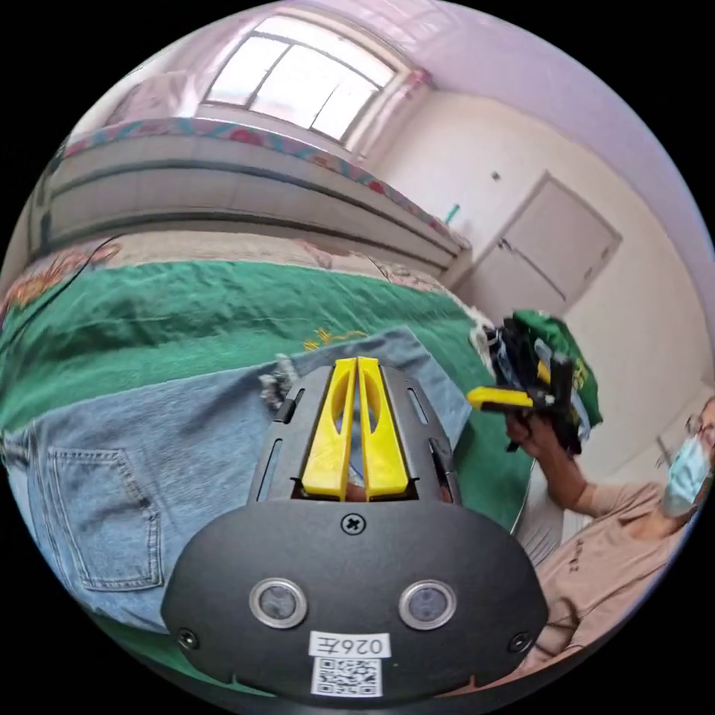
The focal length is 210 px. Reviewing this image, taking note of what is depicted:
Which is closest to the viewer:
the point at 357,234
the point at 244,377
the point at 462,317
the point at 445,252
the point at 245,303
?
the point at 244,377

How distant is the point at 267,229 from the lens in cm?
149.5

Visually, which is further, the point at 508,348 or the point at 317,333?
the point at 508,348

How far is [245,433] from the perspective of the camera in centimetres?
33.2

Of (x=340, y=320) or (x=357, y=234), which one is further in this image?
(x=357, y=234)

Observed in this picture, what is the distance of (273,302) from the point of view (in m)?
0.62

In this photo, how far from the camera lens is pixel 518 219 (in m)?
2.52

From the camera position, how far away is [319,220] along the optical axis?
5.664 ft

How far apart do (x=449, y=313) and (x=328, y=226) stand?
1.48 meters

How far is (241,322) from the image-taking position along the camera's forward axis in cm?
53.0

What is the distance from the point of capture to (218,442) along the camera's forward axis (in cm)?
29.6

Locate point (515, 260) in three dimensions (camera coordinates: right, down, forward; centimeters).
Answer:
(273.7, -182.0, 284.1)

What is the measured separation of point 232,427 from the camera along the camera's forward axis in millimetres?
327

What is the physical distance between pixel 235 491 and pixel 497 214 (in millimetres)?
4664

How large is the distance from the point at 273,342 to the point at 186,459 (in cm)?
37.1

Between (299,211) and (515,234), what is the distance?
3.59 m

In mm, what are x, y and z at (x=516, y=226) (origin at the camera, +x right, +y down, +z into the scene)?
(2761, -2411, 2606)

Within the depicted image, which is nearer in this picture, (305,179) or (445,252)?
(305,179)

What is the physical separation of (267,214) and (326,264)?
1.00 metres

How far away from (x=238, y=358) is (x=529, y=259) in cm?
430.0

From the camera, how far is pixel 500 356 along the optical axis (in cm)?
103.7

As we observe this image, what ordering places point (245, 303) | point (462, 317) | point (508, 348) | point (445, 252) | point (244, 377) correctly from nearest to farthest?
point (244, 377) < point (245, 303) < point (508, 348) < point (462, 317) < point (445, 252)

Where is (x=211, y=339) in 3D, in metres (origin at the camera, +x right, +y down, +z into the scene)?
(-0.387, -0.060, 0.459)
